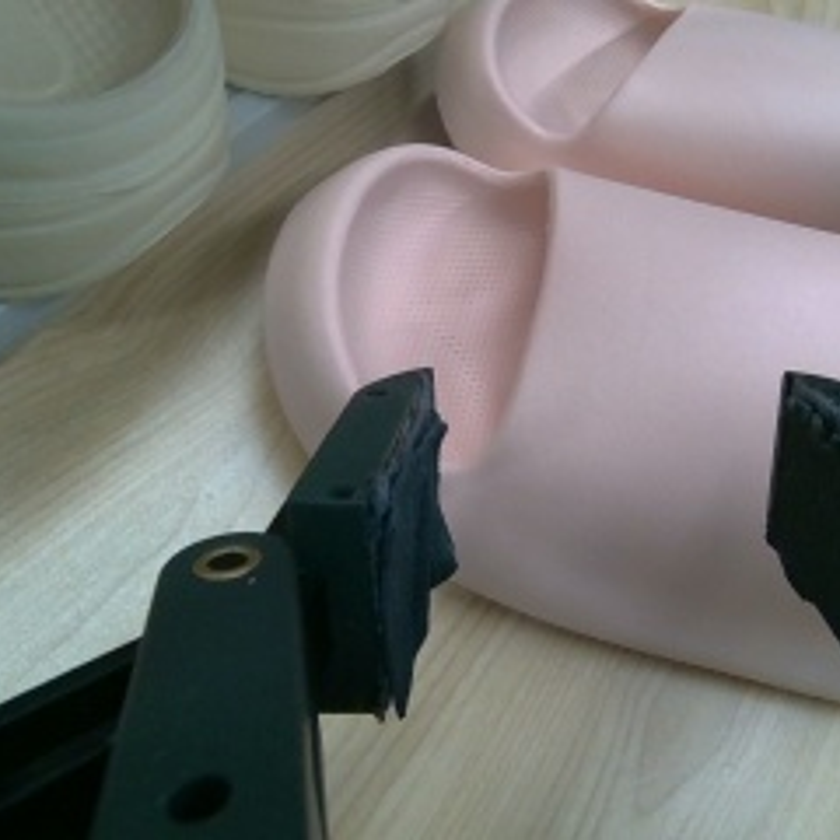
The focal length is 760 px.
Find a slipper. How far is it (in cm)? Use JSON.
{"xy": [610, 306], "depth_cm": 16.4}
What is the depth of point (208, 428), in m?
0.184
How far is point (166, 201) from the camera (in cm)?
16.6
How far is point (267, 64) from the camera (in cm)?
20.1
